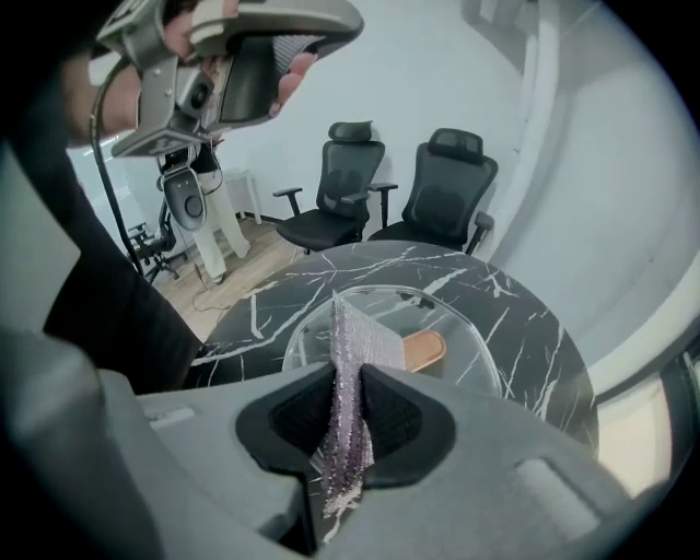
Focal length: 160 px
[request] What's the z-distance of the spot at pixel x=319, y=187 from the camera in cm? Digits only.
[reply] 126.4
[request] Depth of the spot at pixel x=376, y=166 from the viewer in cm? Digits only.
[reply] 101.5
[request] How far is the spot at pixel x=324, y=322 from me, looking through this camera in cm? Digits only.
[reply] 25.7
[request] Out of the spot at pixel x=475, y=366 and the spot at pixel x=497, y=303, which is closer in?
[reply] spot at pixel x=475, y=366
